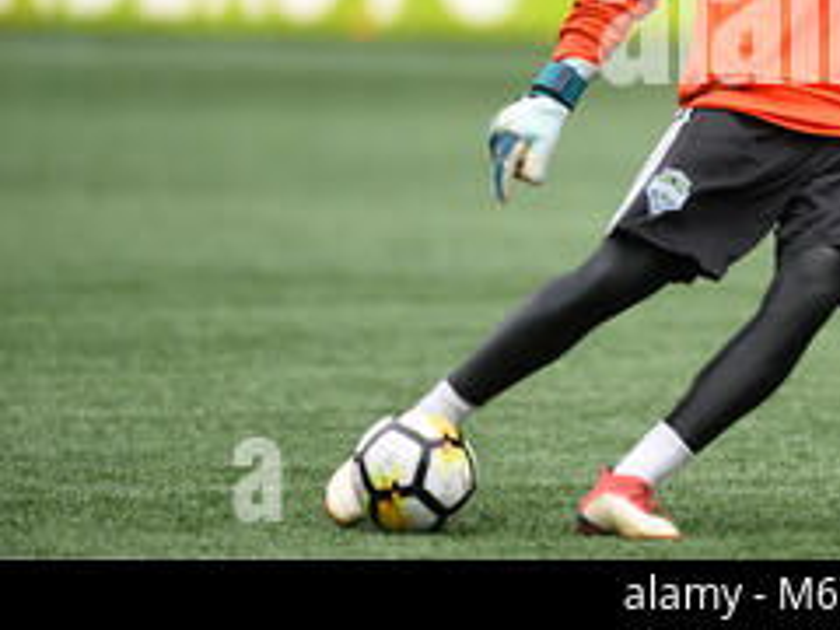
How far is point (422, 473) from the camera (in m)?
11.94
